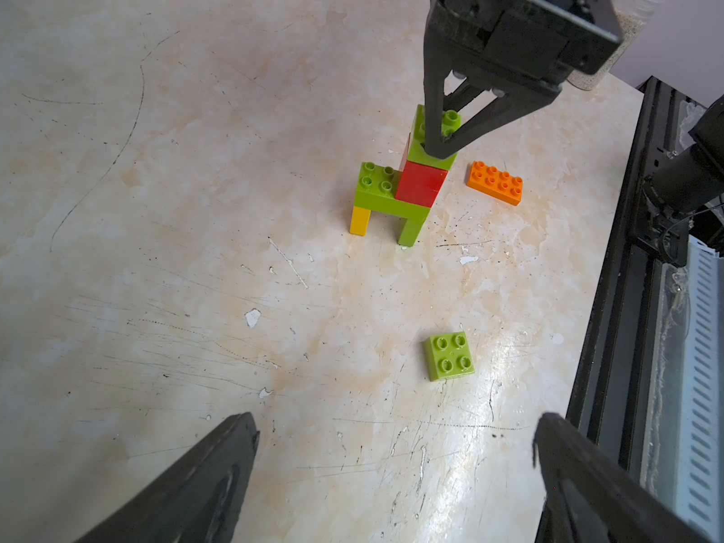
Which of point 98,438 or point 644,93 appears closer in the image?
point 98,438

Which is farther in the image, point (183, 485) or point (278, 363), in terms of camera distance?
point (278, 363)

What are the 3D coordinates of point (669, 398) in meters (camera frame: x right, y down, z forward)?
(0.285, 0.111, 0.259)

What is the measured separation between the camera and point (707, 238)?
1.126 ft

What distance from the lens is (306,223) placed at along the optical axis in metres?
0.29

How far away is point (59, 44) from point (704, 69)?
939mm

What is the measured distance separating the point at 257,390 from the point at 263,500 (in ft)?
0.21

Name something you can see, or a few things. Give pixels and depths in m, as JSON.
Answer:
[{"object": "loose lime-green lego brick", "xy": [448, 356], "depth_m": 0.238}, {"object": "yellow leg", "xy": [360, 220], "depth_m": 0.276}]

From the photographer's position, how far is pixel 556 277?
303 millimetres

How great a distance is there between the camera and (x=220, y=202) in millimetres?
290

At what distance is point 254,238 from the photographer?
0.920ft

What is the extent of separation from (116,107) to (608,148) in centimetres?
61.0

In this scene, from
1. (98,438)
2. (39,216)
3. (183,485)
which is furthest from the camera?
(39,216)

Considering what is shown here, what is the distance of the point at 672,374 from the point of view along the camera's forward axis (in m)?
0.27

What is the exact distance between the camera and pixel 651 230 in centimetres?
33.1

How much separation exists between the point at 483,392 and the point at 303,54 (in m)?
0.43

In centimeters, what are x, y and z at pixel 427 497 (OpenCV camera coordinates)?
(4.7, 15.0, 21.6)

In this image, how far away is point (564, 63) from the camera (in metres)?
0.11
